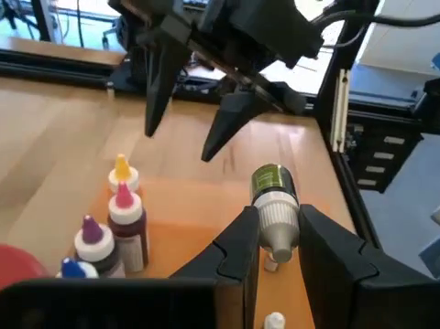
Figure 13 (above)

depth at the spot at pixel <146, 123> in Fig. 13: 24.2 centimeters
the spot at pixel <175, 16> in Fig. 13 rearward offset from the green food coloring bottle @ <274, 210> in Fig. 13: 11.0 centimeters
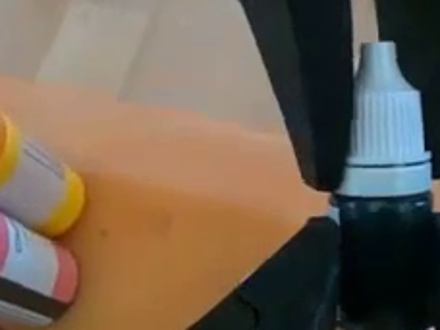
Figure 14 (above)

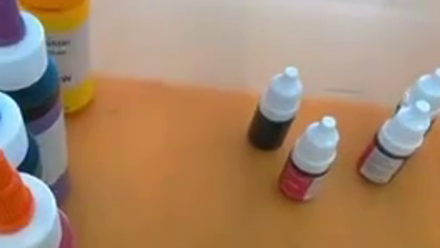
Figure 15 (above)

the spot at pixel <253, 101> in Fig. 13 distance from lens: 25.9 centimeters
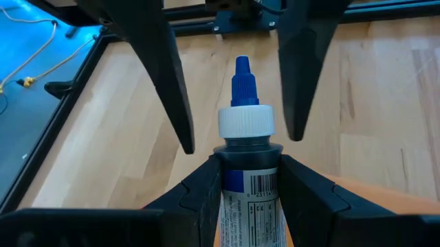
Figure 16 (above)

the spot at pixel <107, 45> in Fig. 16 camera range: 56.3 centimeters
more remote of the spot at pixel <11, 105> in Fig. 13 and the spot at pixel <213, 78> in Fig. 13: The spot at pixel <213, 78> in Fig. 13
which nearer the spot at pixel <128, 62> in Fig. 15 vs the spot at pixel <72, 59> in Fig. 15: The spot at pixel <72, 59> in Fig. 15
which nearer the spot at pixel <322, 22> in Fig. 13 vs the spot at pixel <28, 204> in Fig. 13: The spot at pixel <322, 22> in Fig. 13
